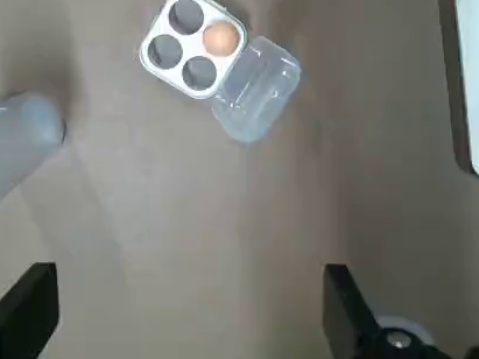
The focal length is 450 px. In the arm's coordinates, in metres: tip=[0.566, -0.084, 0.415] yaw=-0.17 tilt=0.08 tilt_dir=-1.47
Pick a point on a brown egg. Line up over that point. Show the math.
Brown egg: pixel (222, 35)
Going straight down, the gripper lands at: (209, 101)
Error right in the picture ≈ 0.015 m
Error up in the picture ≈ 0.077 m
Picture right, in the arm's axes = (cos(yaw), sin(yaw)) = (cos(-0.17), sin(-0.17)) = (0.986, -0.169)
Picture up, in the arm's axes = (-sin(yaw), cos(yaw)) = (0.169, 0.986)
Move = error right × picture right + error up × picture up = 0.015 × (0.986, -0.169) + 0.077 × (0.169, 0.986) = (0.028, 0.073) m
New position = tip + move = (0.566, -0.084) + (0.028, 0.073) = (0.594, -0.011) m
Length of the move = √(0.028² + 0.073²) = 0.078 m
Lined up before moving (within 0.02 m)? 0.078 ≥ 0.02, so no
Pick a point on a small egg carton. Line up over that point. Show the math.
Small egg carton: pixel (173, 53)
Going straight down, the gripper lands at: (209, 101)
Error right in the picture ≈ -0.042 m
Error up in the picture ≈ 0.057 m
Picture right, in the arm's axes = (cos(yaw), sin(yaw)) = (cos(-0.17), sin(-0.17)) = (0.986, -0.169)
Picture up, in the arm's axes = (-sin(yaw), cos(yaw)) = (0.169, 0.986)
Move = error right × picture right + error up × picture up = -0.042 × (0.986, -0.169) + 0.057 × (0.169, 0.986) = (-0.032, 0.063) m
New position = tip + move = (0.566, -0.084) + (-0.032, 0.063) = (0.534, -0.021) m
Length of the move = √((-0.032)² + 0.063²) = 0.071 m
Lined up before moving (within 0.02 m)? 0.071 ≥ 0.02, so no
